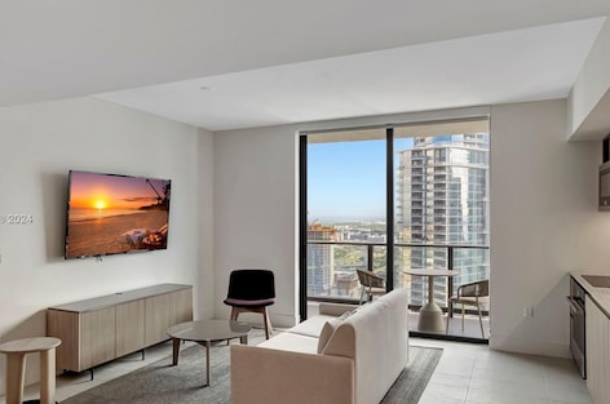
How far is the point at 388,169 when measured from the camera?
5.86 metres

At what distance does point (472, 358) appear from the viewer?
190 inches

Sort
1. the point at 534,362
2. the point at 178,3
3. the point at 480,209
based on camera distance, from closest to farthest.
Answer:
1. the point at 178,3
2. the point at 534,362
3. the point at 480,209

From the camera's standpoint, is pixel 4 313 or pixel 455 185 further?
pixel 455 185

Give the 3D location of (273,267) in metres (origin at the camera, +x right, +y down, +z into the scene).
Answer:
(-0.44, 0.91, 6.24)

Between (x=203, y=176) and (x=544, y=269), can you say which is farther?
(x=203, y=176)

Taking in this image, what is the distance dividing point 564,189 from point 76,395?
5.11 metres

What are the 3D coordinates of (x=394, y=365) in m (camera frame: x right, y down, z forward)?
(0.77, 1.42, 3.93)

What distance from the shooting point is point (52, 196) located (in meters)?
4.22

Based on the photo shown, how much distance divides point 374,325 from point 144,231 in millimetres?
3024

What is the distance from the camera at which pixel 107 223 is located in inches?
183

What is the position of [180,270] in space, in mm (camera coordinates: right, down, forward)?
(-1646, 903, 5899)

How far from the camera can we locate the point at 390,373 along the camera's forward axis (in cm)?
379

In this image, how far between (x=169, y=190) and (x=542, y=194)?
4242 millimetres

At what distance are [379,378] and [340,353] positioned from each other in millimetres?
700

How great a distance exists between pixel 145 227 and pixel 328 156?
2.64 m

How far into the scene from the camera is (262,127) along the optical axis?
20.9 ft

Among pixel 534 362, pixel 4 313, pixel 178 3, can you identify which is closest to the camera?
pixel 178 3

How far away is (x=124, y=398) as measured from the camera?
11.8 ft

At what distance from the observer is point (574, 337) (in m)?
4.51

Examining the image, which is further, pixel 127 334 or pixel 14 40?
pixel 127 334

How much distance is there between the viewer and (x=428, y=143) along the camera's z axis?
19.6 feet

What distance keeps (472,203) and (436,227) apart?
1.74ft
